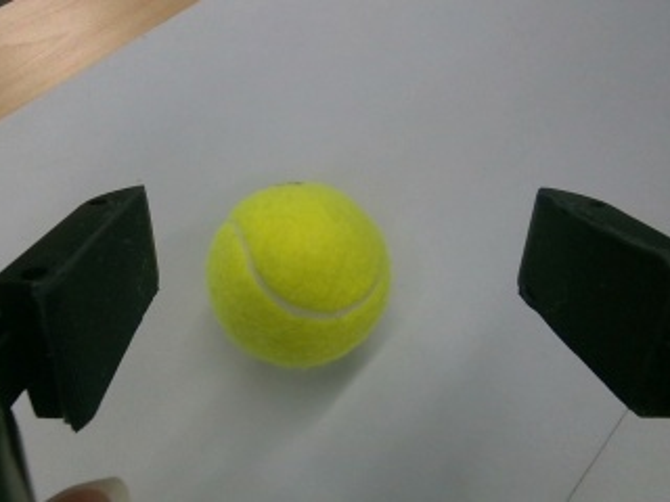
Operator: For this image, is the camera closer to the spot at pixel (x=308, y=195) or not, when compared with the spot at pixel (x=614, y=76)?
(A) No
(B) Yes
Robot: B
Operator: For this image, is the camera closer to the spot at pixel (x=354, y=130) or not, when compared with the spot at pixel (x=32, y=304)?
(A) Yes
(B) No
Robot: B
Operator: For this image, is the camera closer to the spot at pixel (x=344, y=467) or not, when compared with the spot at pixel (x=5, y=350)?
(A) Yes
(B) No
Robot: B
